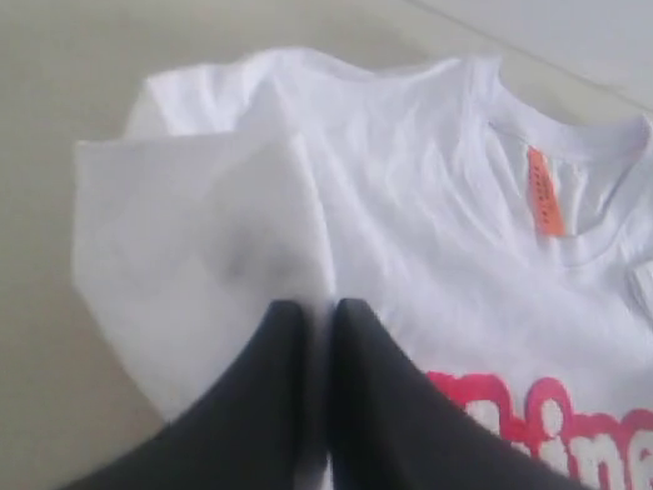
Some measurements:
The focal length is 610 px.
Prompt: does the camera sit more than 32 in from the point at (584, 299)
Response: no

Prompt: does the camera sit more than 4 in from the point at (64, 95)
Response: yes

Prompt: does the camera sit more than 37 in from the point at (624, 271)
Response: no

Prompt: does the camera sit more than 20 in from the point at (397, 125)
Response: no

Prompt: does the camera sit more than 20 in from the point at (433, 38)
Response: no

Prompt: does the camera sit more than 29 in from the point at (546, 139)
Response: no

